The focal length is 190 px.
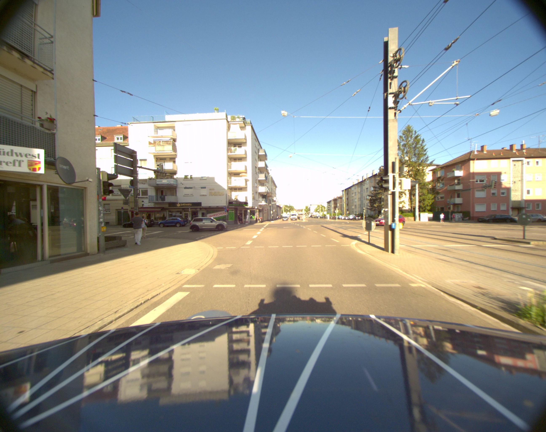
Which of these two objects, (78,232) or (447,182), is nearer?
(78,232)

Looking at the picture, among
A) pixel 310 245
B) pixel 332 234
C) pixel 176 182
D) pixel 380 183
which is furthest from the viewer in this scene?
pixel 176 182

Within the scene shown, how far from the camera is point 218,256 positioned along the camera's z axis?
8144 mm

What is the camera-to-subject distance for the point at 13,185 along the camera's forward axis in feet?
17.8

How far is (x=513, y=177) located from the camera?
1461 inches

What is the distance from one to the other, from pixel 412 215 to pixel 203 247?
43338 millimetres

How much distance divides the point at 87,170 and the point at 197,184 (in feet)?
87.7

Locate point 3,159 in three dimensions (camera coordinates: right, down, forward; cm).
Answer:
(-640, -139, 454)

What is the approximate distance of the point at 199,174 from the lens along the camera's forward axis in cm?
3314

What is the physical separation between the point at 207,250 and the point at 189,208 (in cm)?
2770

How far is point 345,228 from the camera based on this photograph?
68.5 ft

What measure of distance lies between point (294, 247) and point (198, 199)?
1091 inches

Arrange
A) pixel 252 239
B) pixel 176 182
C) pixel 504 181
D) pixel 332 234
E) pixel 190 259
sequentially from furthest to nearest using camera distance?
pixel 504 181 > pixel 176 182 > pixel 332 234 > pixel 252 239 > pixel 190 259

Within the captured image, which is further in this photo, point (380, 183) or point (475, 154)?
point (475, 154)

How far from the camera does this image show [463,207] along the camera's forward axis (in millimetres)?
38823

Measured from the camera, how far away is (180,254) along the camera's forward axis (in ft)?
28.2

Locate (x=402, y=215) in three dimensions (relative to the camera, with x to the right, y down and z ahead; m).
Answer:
(27.38, -0.66, 41.02)

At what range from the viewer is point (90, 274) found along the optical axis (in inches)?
219

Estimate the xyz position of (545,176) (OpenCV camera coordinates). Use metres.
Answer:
(51.90, -7.98, 36.64)

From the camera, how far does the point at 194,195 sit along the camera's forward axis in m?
33.2

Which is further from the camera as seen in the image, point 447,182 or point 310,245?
point 447,182

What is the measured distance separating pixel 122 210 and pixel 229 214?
1764 centimetres

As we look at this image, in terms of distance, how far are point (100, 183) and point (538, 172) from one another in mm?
64668
